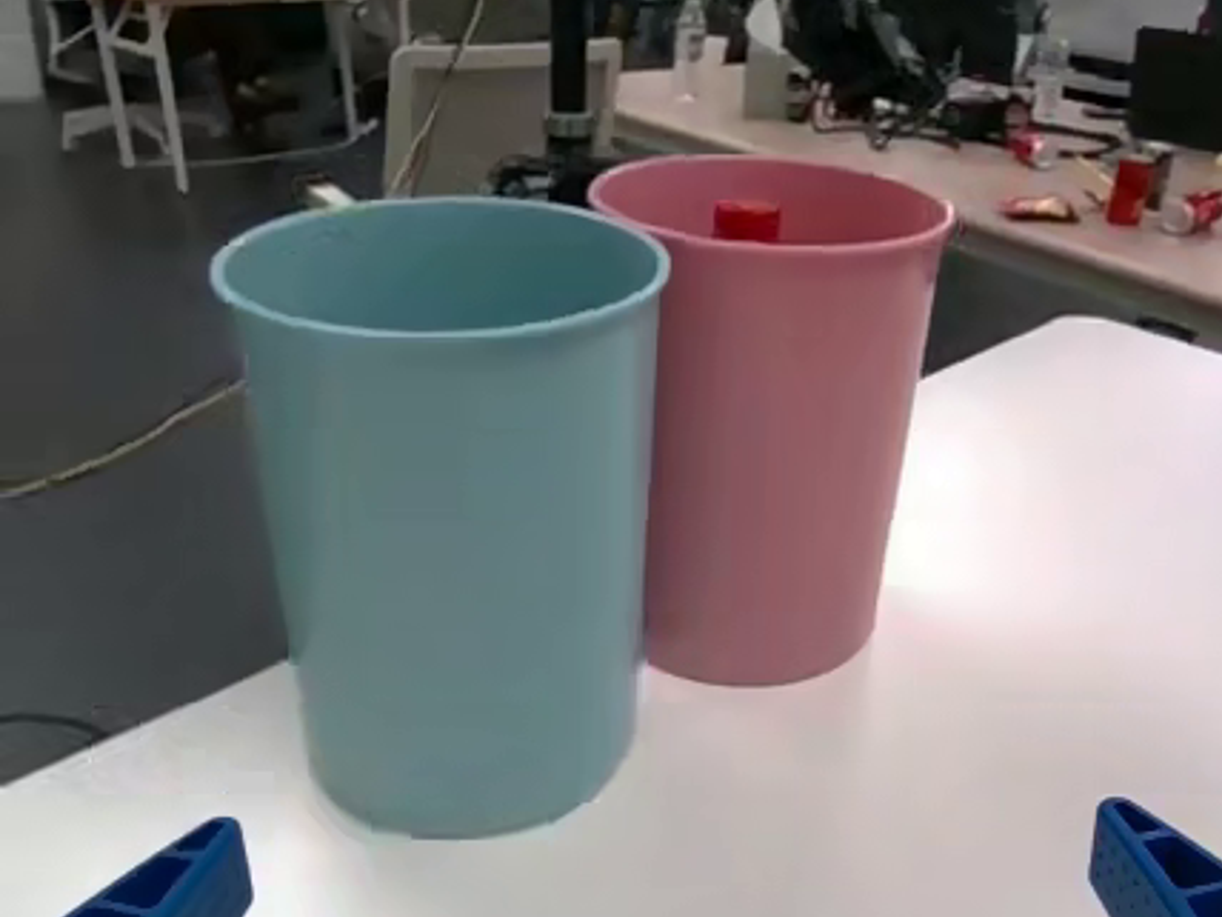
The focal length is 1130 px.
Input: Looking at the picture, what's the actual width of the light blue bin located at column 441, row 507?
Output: 14.3 cm.
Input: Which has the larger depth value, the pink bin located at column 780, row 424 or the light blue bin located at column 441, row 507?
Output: The pink bin.
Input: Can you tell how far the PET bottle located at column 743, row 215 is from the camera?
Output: 51.8 cm.
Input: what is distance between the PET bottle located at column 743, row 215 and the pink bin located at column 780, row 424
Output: 10.7 cm.
